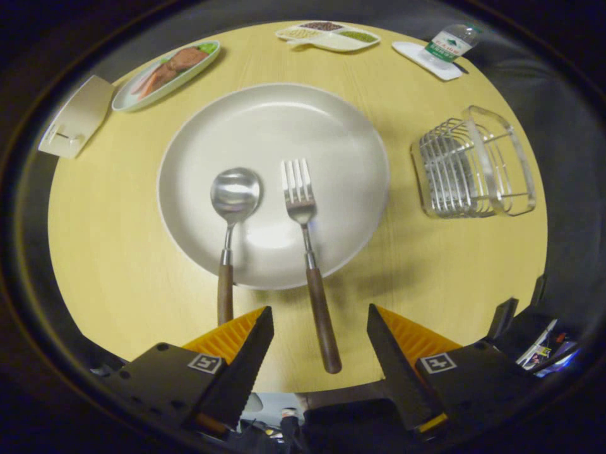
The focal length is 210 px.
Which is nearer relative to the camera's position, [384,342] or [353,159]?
[384,342]

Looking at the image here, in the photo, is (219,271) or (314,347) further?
(314,347)

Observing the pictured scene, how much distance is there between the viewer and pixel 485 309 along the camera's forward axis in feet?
0.594

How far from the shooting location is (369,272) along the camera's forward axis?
0.613 feet

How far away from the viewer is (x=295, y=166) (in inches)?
7.05

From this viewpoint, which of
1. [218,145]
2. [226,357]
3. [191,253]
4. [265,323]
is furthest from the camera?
[218,145]

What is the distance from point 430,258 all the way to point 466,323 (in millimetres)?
132

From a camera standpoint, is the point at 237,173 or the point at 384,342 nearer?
the point at 384,342

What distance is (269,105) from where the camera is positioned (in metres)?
0.172

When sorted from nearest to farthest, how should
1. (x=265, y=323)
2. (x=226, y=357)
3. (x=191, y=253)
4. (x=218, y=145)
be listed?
(x=226, y=357)
(x=265, y=323)
(x=191, y=253)
(x=218, y=145)

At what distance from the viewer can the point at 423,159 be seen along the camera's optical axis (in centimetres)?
16.6

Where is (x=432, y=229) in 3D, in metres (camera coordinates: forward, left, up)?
(0.192, -0.138, -0.002)

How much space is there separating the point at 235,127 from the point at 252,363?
219 millimetres

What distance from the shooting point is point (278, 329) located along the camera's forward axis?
0.180m

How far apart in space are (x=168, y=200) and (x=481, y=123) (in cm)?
47.2

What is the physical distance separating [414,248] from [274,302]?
6.05 inches

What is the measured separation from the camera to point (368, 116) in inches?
7.68

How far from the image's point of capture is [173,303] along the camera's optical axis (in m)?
0.176

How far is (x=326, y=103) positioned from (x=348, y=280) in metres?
0.197

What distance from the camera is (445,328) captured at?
17.8 centimetres

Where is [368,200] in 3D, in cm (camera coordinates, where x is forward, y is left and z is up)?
(16.6, -5.5, 2.6)

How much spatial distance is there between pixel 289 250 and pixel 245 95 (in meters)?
0.178

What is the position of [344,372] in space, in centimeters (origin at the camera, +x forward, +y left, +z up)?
(17.1, -4.0, -18.4)
